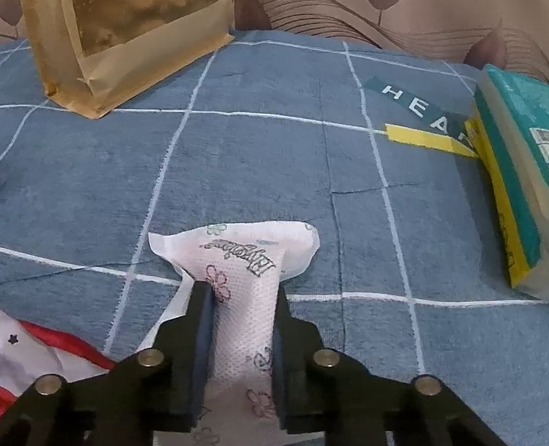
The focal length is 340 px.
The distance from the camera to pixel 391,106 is 240 mm.
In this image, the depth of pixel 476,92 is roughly 213 mm.
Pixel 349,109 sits 229 mm from the camera.
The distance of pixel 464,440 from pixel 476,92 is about 243 mm.
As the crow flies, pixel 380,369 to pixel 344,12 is 332 mm.
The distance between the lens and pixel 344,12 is 303 mm.
